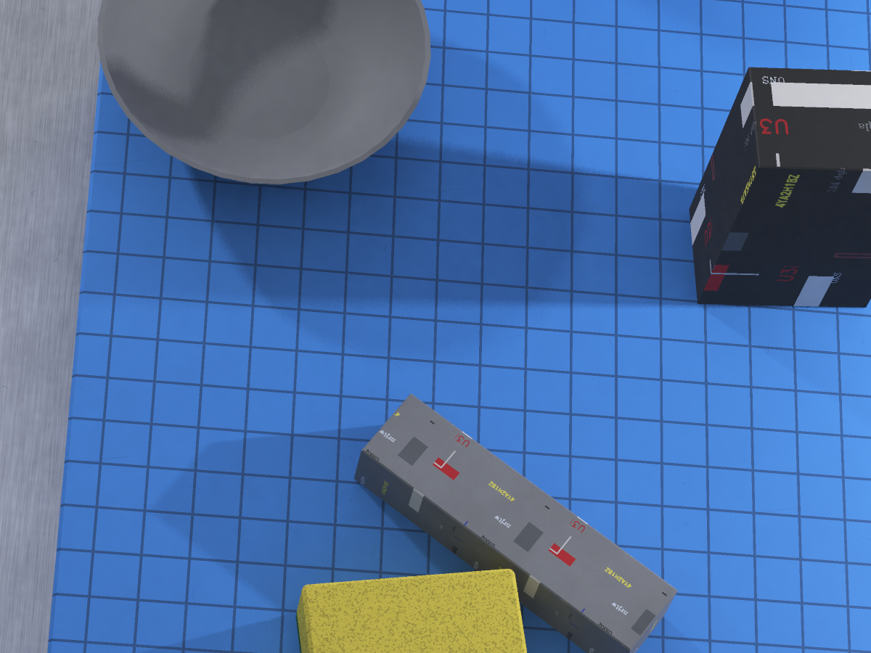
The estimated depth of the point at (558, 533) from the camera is five feet.
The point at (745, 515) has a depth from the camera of five feet.
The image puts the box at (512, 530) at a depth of five feet.
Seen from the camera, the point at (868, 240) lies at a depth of five feet.
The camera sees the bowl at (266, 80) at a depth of six feet.
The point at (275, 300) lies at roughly five feet from the camera.
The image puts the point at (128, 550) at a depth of five feet.
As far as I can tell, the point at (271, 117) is six feet from the camera.
